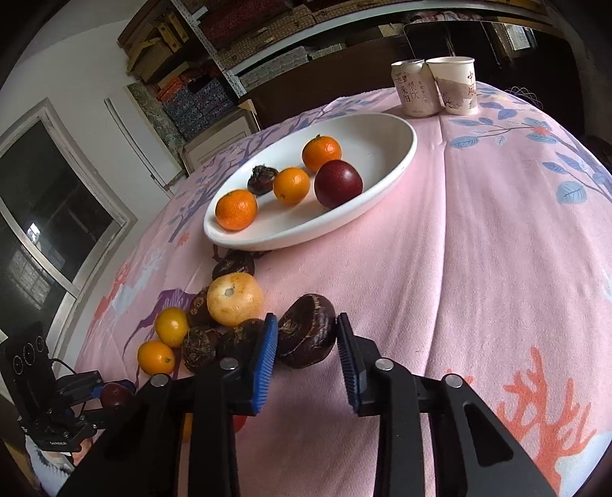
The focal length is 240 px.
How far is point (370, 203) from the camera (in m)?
0.160
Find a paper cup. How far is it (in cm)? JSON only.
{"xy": [458, 97], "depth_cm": 21.3}
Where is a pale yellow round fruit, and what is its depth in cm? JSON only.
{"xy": [234, 297], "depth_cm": 16.0}
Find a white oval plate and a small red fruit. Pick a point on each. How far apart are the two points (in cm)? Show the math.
White oval plate: pixel (377, 143), depth ~ 25.0 cm
Small red fruit: pixel (339, 183), depth ~ 17.3 cm
Difference across the image ~ 10.1 cm
Depth difference = 25.0 - 17.3 = 7.7 cm
Straight-line distance = sqrt(difference across the image**2 + depth difference**2) = sqrt(10.1**2 + 7.7**2) = 12.7 cm
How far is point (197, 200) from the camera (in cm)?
44.8
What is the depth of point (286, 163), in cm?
32.4
